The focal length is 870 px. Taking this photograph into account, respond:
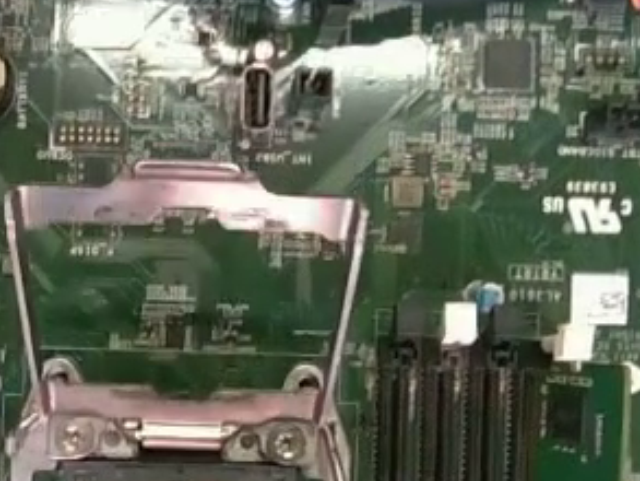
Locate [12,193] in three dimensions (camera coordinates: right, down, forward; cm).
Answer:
(-6.7, -1.1, 18.4)

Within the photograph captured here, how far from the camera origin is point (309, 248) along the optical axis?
0.20 metres

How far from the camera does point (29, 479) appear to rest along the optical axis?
182 mm

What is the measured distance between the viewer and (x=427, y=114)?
206 millimetres

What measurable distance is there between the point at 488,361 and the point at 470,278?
20 millimetres

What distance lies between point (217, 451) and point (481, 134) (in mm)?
93

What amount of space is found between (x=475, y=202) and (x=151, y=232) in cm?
7.4

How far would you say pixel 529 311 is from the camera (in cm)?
20.4

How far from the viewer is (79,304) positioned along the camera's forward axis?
0.622ft

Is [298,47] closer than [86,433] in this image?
No

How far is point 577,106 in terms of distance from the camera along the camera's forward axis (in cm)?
21.1

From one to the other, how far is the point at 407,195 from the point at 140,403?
0.07 meters

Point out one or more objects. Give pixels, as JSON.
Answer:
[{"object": "cpu cover", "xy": [184, 200]}]

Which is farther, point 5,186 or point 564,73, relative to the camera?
point 564,73

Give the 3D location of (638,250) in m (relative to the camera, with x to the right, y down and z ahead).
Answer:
(0.072, 0.003, 0.209)

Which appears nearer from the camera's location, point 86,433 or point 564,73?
point 86,433

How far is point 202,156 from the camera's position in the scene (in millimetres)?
198

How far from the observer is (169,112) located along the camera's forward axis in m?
0.20
